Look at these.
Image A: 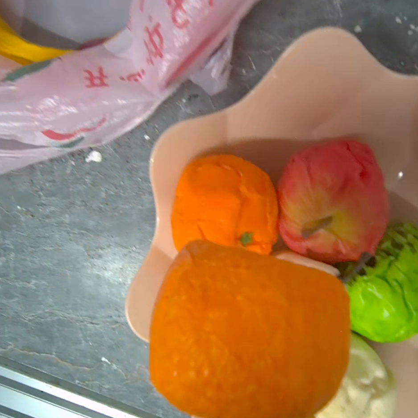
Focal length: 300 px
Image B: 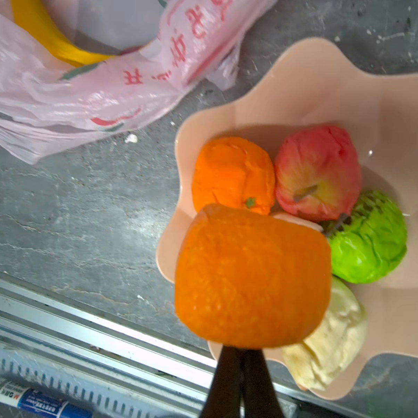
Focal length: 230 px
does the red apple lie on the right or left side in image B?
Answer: right
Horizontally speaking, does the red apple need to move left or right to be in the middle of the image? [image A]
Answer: left
